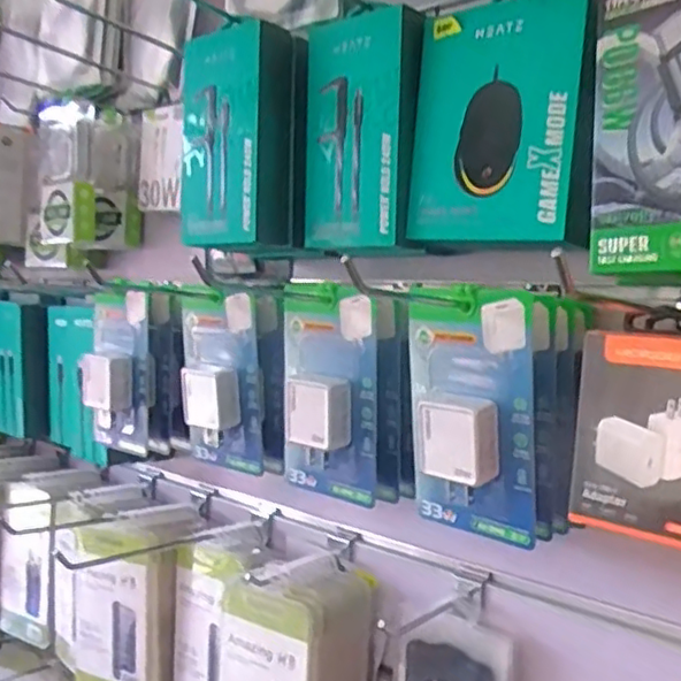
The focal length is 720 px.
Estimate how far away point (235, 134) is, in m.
0.52
